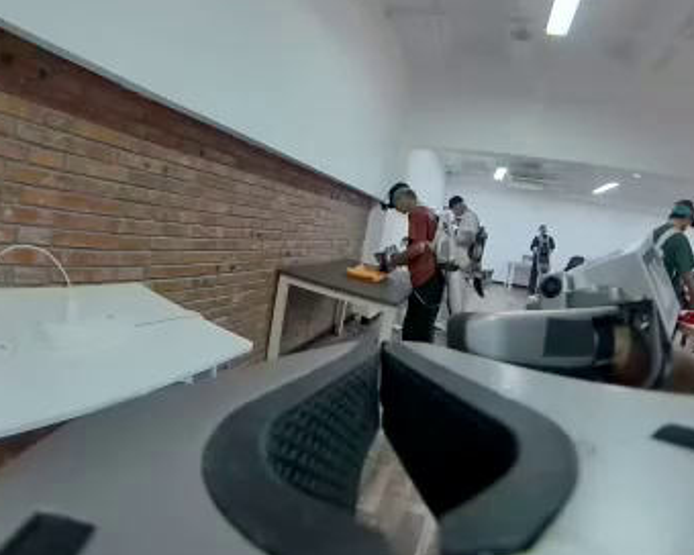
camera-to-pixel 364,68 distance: 2.11 metres
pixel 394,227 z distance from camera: 3.61 metres
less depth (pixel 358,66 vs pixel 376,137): Pixel 358,66
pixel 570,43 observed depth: 2.09 metres
